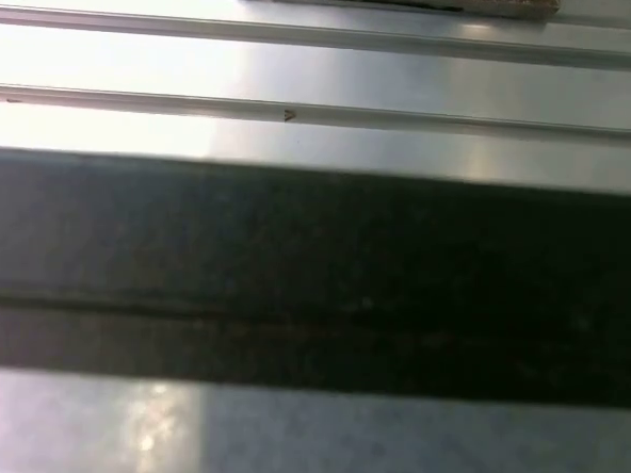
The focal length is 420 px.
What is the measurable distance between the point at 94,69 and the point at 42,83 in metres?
0.026

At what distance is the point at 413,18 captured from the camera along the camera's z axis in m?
0.210

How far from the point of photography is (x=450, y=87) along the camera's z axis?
20.8 centimetres

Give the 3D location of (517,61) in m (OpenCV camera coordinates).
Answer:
(0.101, -0.088, 0.211)

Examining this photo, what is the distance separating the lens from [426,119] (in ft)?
0.680

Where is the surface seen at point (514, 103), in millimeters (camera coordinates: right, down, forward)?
(98, -65, 207)

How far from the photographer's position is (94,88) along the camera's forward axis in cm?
20.5

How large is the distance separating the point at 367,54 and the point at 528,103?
0.083 m

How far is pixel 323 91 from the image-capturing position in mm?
207

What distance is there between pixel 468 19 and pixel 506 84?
0.125 feet

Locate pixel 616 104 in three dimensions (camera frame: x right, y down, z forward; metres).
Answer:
(0.149, -0.065, 0.207)

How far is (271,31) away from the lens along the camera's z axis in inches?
8.24

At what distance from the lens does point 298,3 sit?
210mm

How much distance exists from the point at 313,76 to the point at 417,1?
0.205 feet

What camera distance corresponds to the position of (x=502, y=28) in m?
0.211

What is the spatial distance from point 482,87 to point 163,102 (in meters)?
0.157

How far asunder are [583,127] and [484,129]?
4.8 cm

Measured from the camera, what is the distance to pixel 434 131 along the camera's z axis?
207 mm
